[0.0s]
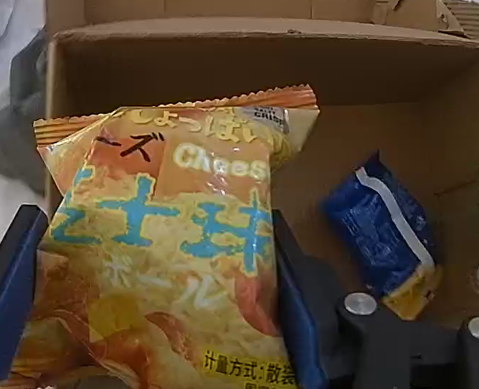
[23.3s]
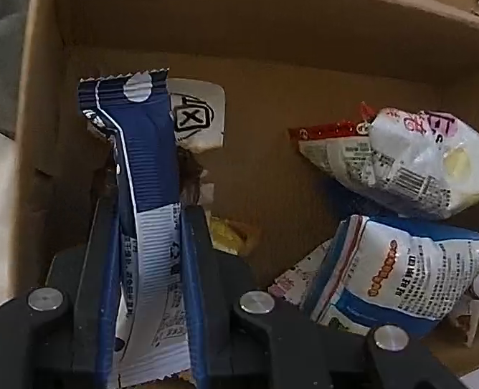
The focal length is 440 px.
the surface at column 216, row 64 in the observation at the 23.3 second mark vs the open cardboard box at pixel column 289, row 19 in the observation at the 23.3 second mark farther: the surface at column 216, row 64 in the observation at the 23.3 second mark
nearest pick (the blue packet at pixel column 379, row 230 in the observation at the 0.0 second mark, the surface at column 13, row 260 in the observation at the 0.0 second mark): the surface at column 13, row 260 in the observation at the 0.0 second mark
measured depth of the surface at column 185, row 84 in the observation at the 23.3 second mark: 22.8 centimeters
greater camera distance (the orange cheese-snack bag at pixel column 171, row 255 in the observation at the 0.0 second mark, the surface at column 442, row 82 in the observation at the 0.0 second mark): the surface at column 442, row 82 in the observation at the 0.0 second mark
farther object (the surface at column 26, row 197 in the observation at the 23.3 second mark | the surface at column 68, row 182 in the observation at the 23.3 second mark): the surface at column 68, row 182 in the observation at the 23.3 second mark
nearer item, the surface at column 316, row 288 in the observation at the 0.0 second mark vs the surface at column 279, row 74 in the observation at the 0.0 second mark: the surface at column 316, row 288 in the observation at the 0.0 second mark
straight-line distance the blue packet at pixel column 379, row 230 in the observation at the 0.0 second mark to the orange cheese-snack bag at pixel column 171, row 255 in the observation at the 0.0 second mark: 23.2 centimeters
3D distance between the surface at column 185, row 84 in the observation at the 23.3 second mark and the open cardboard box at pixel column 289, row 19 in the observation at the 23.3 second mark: 6.5 centimeters
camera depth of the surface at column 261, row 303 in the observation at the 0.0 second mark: 9.1 centimeters
